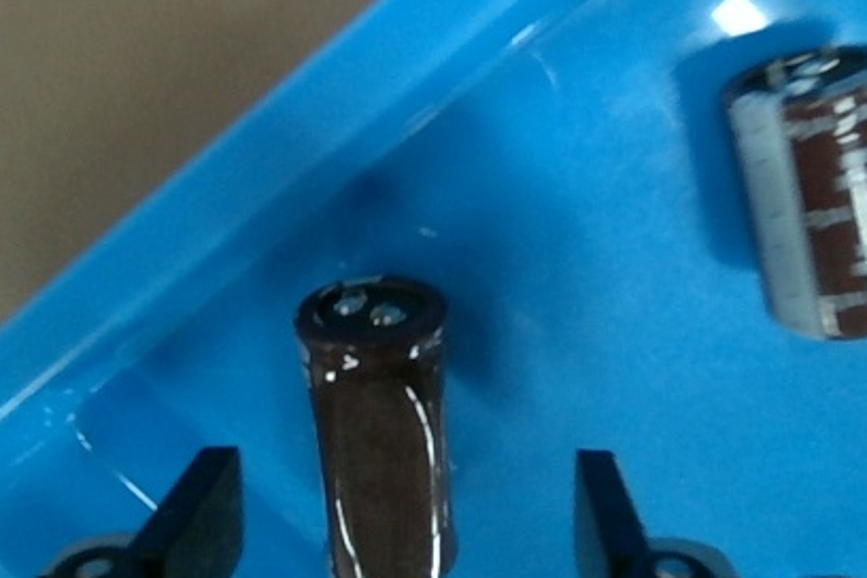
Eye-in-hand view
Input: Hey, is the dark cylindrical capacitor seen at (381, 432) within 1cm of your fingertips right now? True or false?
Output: False
